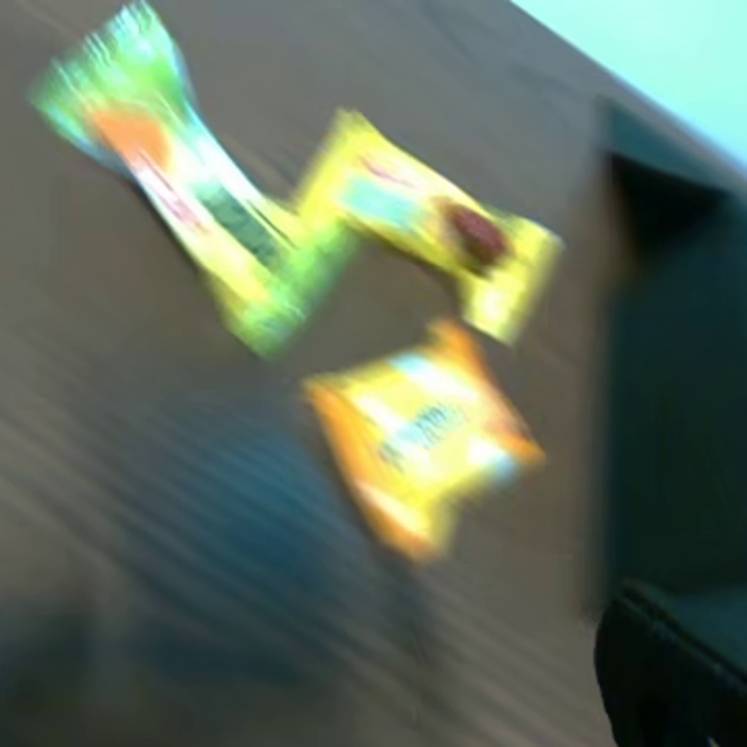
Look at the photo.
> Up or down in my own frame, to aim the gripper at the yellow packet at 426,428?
Down
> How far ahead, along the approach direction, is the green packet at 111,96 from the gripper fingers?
~18.5 cm
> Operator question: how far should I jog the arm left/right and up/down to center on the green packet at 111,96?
Left: 6.2 cm, up: 5.6 cm
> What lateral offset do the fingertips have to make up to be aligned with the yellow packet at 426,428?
Right: 4.8 cm
